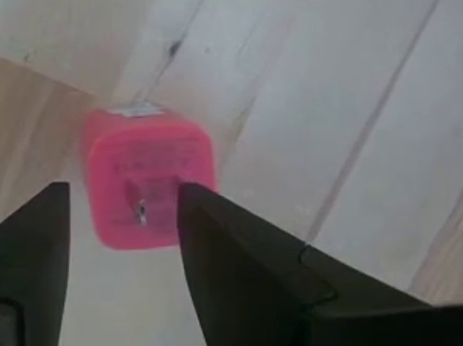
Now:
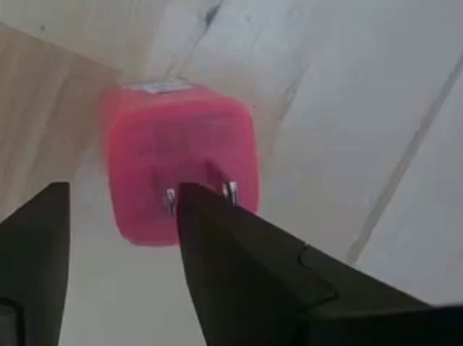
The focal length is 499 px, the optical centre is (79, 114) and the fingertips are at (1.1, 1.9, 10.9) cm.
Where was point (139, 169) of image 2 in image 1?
[115, 183]
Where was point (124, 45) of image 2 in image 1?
[99, 72]
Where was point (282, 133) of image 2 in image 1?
[238, 150]
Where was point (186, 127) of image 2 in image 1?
[156, 148]
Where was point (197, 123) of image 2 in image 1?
[165, 144]
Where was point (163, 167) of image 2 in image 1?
[136, 181]
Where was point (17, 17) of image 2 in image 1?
[4, 49]
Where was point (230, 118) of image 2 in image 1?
[189, 139]
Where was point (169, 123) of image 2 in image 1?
[141, 143]
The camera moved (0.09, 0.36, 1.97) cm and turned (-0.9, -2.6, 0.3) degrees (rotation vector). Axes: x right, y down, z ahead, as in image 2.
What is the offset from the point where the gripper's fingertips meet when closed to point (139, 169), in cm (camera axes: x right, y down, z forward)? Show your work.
Same point in image 1: (115, 183)
Lens distortion: small
With the camera's turn undone = (115, 183) rotated by (0.9, 2.6, -0.3) degrees = (138, 175)
Shift in y = 175 − 169 = 6 px, too small to triangulate
Depth ≈ 11.0 cm
Right of the camera = (x − centre x) × depth / focal length = (139 − 79) × 11.0 / 499 = 1.3 cm
Down from the camera = (y − centre y) × depth / focal length = (169 − 114) × 11.0 / 499 = 1.2 cm
From the fingertips = (right, down, depth) − fingertips = (1.3, 1.2, 11.0) − (1.1, 1.9, 10.9) = (0.2, -0.7, 0.1) cm
Would the fingertips close on that exact spot? yes
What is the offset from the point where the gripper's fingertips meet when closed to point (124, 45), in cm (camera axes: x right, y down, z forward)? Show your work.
Same point in image 1: (99, 72)
Lens distortion: small
With the camera's turn undone = (99, 72) rotated by (0.9, 2.6, -0.3) degrees = (122, 64)
Shift in y = 64 − 45 = 19 px
Pixels from centre = 64 − 114 = -50 px
Depth = (focal length × move down − pixels from centre × move ahead) / shift = (499 × 0.36 − (-50) × 1.97) / 19 = (179.64 − (-98.5)) / 19 = 278.14 / 19 = 14.6 cm
Right of the camera = (x − centre x) × depth / focal length = (124 − 79) × 14.6 / 499 = 1.3 cm
Down from the camera = (y − centre y) × depth / focal length = (45 − 114) × 14.6 / 499 = -2.0 cm
From the fingertips = (right, down, depth) − fingertips = (1.3, -2.0, 14.6) − (1.1, 1.9, 10.9) = (0.2, -3.9, 3.7) cm
Would the fingertips close on that exact spot? no
